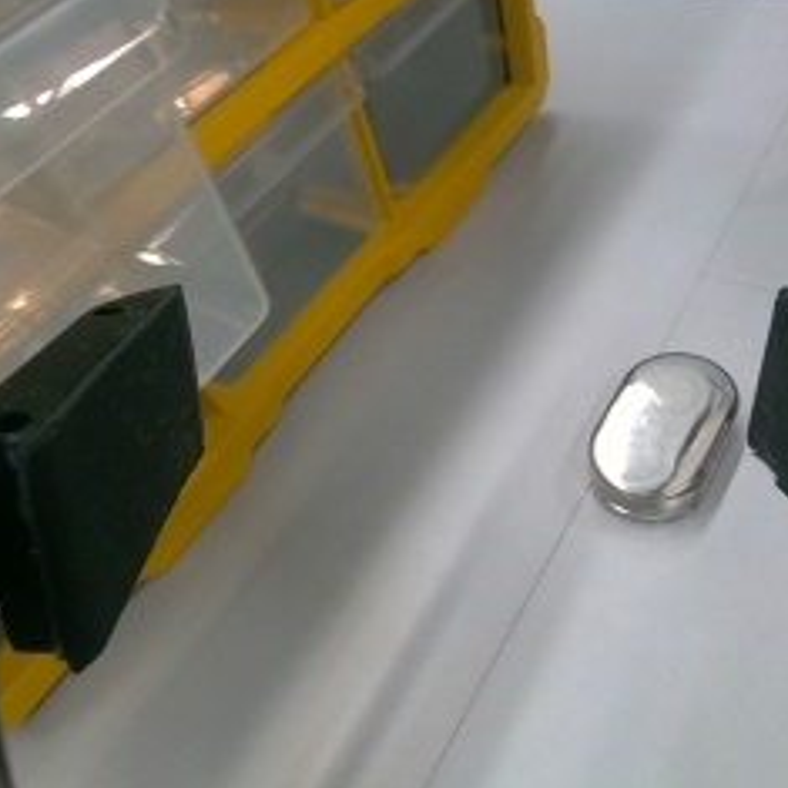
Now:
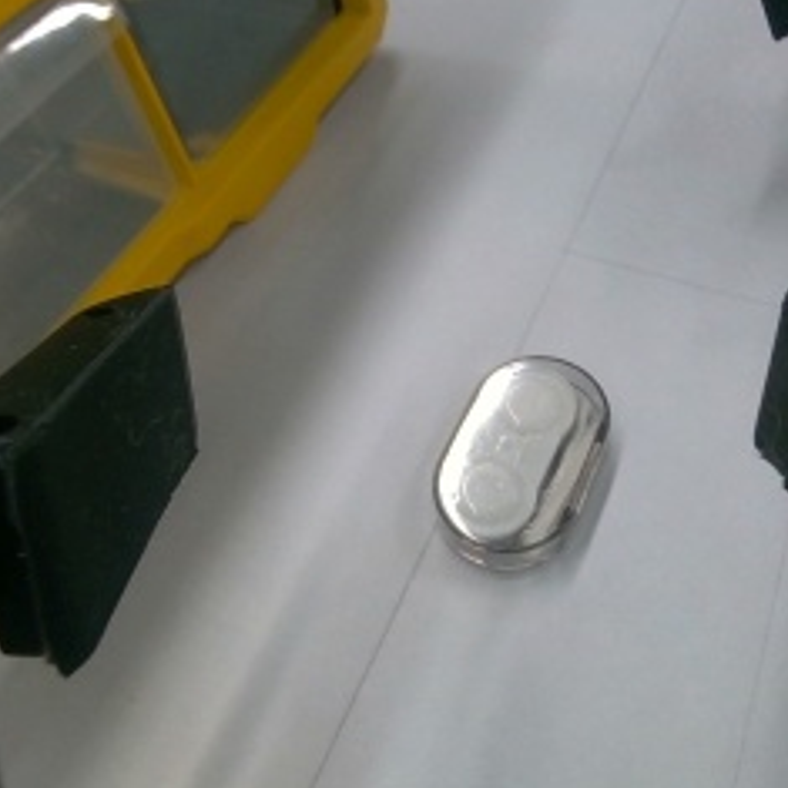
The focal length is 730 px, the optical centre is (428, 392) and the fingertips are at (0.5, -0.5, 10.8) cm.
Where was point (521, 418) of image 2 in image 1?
[663, 401]
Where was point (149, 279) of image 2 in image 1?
[355, 294]
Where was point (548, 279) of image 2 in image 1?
[686, 296]
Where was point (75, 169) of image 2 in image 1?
[299, 208]
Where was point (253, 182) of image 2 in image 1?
[437, 219]
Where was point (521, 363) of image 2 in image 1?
[663, 359]
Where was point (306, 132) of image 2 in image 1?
[480, 179]
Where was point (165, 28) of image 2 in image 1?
[387, 101]
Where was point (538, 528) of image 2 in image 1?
[676, 484]
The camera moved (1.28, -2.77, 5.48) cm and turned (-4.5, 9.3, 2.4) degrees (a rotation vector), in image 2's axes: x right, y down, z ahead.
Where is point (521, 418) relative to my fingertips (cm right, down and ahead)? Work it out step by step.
In image 1: (663, 401)
Lens distortion: small
Without the rotation = (663, 401) rotated by (4.5, -9.3, -2.4) degrees = (537, 337)
Parallax in y = 337 − 418 = -81 px
Pixels from centre = 337 − 392 = -55 px
Depth = (focal length × move down − pixels from centre × move ahead) / parallax = (730 × (-2.77) − (-55) × 5.48) / (-81) = (-2022.1 − (-301.4)) / (-81) = -1720.7 / (-81) = 21.2 cm
Right of the camera = (x − centre x) × depth / focal length = (521 − 428) × 21.2 / 730 = 2.7 cm
Down from the camera = (y − centre y) × depth / focal length = (418 − 392) × 21.2 / 730 = 0.8 cm
Offset = (right, down, depth) − fingertips = (2.7, 0.8, 21.2) − (0.5, -0.5, 10.8) = (2.2, 1.3, 10.4) cm
Between the fingers? no
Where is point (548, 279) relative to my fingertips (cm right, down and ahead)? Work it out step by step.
In image 1: (686, 296)
Lens distortion: small
Without the rotation = (686, 296) rotated by (4.5, -9.3, -2.4) degrees = (556, 234)
Parallax in y = 234 − 279 = -45 px
Pixels from centre = 234 − 392 = -158 px
Depth = (focal length × move down − pixels from centre × move ahead) / parallax = (730 × (-2.77) − (-158) × 5.48) / (-45) = (-2022.1 − (-865.84)) / (-45) = -1156.26 / (-45) = 25.7 cm
Right of the camera = (x − centre x) × depth / focal length = (548 − 428) × 25.7 / 730 = 4.2 cm
Down from the camera = (y − centre y) × depth / focal length = (279 − 392) × 25.7 / 730 = -4.0 cm
Offset = (right, down, depth) − fingertips = (4.2, -4.0, 25.7) − (0.5, -0.5, 10.8) = (3.7, -3.5, 14.9) cm
Between the fingers? no
